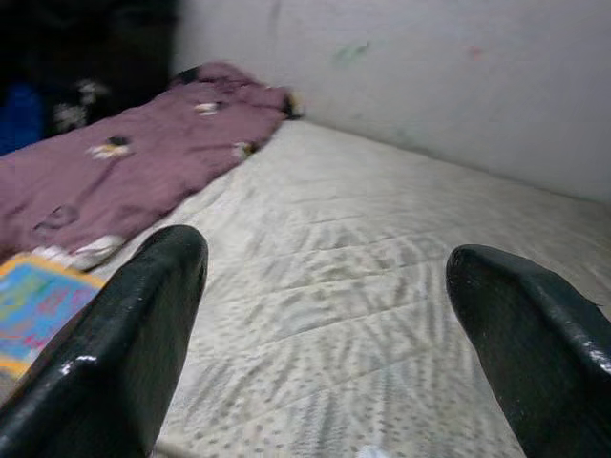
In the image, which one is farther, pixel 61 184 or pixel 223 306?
pixel 61 184

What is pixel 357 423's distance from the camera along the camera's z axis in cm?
46.9

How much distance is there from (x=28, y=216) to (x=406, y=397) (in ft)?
2.13

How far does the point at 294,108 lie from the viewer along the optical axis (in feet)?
4.84

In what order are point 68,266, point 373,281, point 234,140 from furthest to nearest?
point 234,140
point 373,281
point 68,266

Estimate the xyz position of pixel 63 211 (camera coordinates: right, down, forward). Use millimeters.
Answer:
(-414, -31, 656)

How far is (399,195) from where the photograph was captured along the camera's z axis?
1087mm

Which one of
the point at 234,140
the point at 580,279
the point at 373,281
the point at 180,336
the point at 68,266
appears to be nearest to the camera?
the point at 180,336

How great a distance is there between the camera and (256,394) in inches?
18.74

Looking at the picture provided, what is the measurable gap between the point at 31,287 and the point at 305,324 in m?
0.38

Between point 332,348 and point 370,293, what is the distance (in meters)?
0.16

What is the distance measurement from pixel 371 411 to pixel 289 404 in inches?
4.10

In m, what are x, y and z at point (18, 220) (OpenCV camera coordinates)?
(-0.458, -0.014, 0.614)

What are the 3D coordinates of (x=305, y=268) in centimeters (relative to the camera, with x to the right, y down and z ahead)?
(-0.3, 7.2, 71.0)

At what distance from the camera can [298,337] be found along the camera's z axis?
567mm

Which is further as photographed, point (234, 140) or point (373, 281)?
point (234, 140)

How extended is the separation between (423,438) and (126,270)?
49.6cm

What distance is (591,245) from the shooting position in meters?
1.09

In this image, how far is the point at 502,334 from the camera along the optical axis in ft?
0.26

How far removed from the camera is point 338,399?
491 mm

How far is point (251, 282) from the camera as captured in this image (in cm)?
64.8

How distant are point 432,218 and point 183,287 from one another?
0.99 metres

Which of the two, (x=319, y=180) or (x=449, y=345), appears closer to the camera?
(x=449, y=345)
